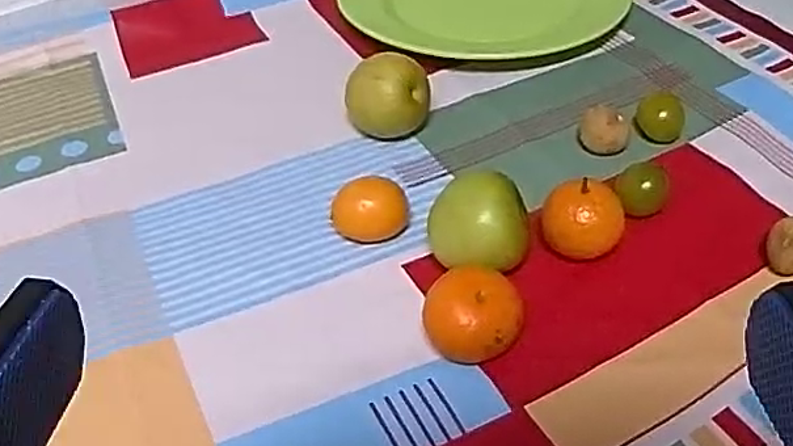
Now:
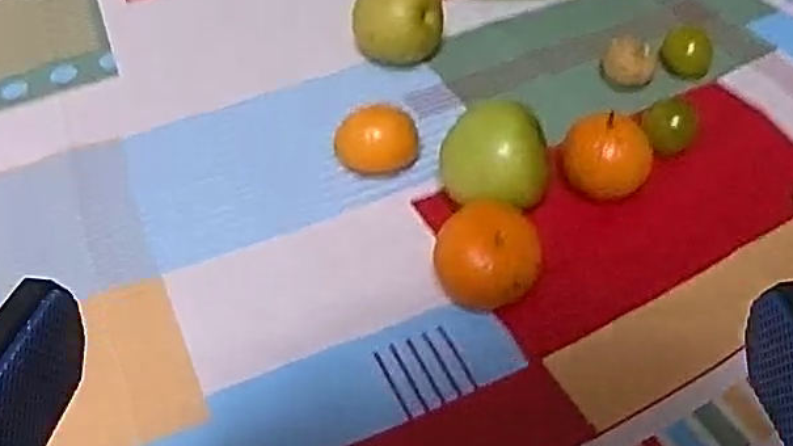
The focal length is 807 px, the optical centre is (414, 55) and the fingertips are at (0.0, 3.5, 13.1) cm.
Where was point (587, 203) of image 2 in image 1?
[565, 264]
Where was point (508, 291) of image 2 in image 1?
[491, 346]
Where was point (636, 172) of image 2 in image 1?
[610, 233]
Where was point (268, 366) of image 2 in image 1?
[273, 417]
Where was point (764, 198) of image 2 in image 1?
[732, 252]
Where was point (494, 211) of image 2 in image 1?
[477, 274]
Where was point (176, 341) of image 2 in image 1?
[188, 396]
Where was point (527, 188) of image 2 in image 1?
[507, 252]
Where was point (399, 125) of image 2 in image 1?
[389, 194]
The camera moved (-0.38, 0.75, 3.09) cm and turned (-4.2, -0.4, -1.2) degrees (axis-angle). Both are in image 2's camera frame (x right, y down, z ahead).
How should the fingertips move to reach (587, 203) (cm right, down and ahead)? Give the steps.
In image 1: (565, 264)
Lens distortion: small
Without the rotation = (565, 264) rotated by (4.2, 0.4, 1.2) degrees = (565, 205)
Shift in x = 565 − 587 = -22 px
Pixels from centre = 565 − 414 = 151 px
Depth = (focal length × move right − pixels from centre × move ahead) / shift = (807 × (-0.38) − 151 × 3.09) / (-22) = (-306.66 − 466.59) / (-22) = -773.25 / (-22) = 35.1 cm
Right of the camera ≈ 7.8 cm
Down from the camera ≈ 6.7 cm
From the fingertips = (right, down, depth) − fingertips = (7.8, 6.7, 35.1) − (0.0, 3.5, 13.1) = (7.8, 3.2, 22.0) cm
Between the fingers? no
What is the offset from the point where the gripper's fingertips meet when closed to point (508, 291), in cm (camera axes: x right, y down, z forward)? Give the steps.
In image 1: (491, 346)
Lens distortion: small
Without the rotation = (491, 346) rotated by (4.2, 0.4, 1.2) degrees = (489, 282)
Shift in x = 489 − 508 = -19 px
Pixels from centre = 489 − 414 = 75 px
Depth = (focal length × move right − pixels from centre × move ahead) / shift = (807 × (-0.38) − 75 × 3.09) / (-19) = (-306.66 − 231.75) / (-19) = -538.41 / (-19) = 28.3 cm
Right of the camera ≈ 3.4 cm
Down from the camera ≈ 8.6 cm
From the fingertips = (right, down, depth) − fingertips = (3.4, 8.6, 28.3) − (0.0, 3.5, 13.1) = (3.4, 5.1, 15.2) cm
Between the fingers? no
